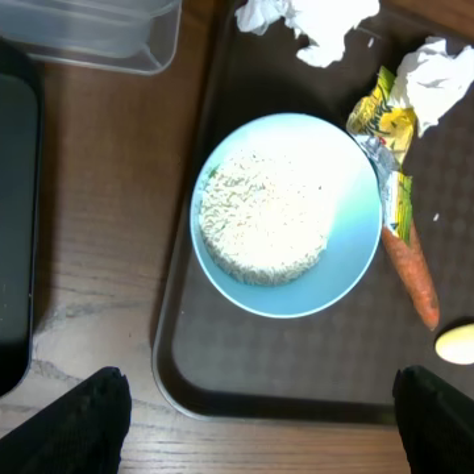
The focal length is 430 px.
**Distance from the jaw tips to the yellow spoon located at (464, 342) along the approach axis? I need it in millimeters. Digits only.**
204

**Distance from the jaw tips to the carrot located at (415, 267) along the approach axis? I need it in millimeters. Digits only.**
198

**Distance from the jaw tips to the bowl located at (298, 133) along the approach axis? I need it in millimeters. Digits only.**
191

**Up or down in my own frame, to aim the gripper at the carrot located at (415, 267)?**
down

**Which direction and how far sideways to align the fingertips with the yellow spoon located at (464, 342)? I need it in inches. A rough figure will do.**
7 right

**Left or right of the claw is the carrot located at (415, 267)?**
right

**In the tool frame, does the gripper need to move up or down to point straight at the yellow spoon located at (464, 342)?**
down

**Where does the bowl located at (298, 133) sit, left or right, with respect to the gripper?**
right

